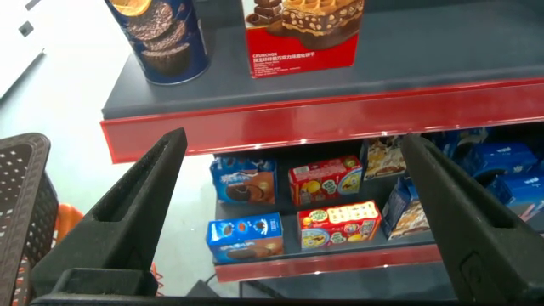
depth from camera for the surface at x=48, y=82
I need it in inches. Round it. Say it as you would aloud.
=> seventy-eight inches
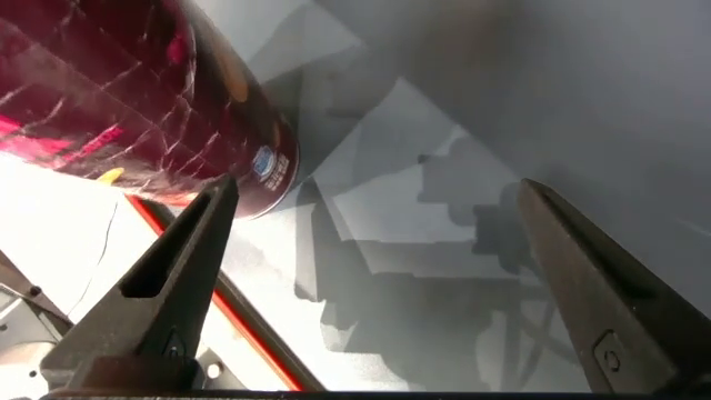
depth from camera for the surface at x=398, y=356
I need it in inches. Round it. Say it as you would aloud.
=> seven inches
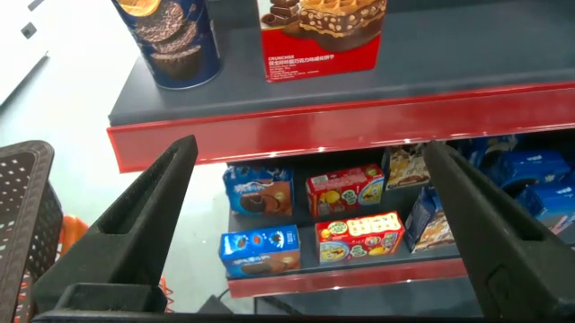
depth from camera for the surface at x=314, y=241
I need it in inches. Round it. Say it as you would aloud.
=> twenty-three inches
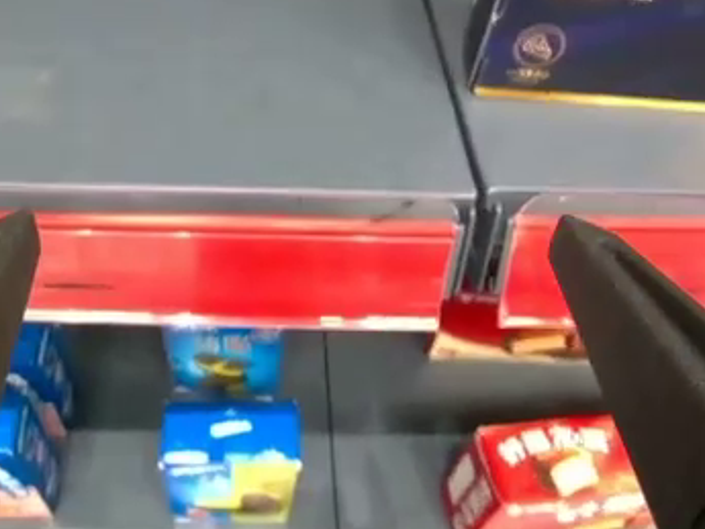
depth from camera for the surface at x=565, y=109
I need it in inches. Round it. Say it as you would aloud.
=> ten inches
